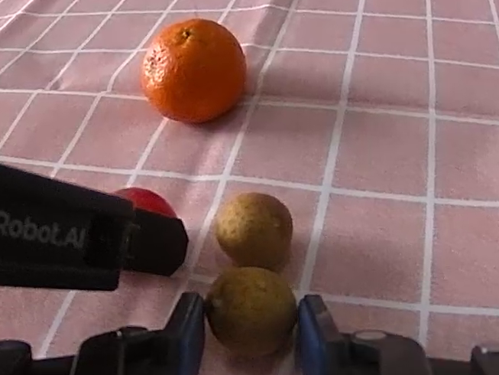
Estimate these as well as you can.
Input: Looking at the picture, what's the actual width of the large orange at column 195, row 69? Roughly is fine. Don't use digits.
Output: forty-four millimetres
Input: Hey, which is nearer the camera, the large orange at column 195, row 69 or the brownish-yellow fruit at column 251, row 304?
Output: the brownish-yellow fruit
